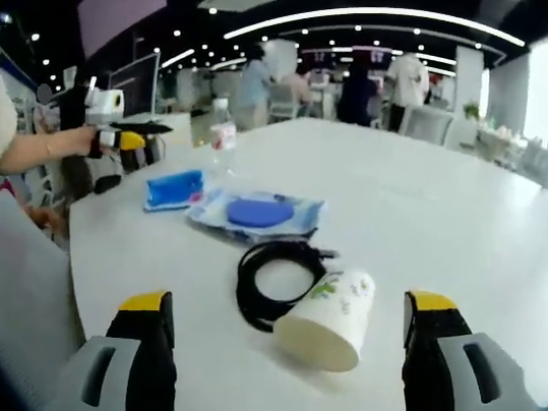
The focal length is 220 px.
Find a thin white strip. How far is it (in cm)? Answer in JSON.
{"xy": [284, 18], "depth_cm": 342.3}
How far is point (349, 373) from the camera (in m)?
0.134
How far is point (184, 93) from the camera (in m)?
4.374
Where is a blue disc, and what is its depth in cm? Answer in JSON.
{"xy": [252, 214], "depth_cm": 32.4}
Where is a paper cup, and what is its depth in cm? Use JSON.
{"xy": [321, 332], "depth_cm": 12.0}
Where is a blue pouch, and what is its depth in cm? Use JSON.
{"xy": [175, 191], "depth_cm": 38.6}
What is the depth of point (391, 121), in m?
2.216
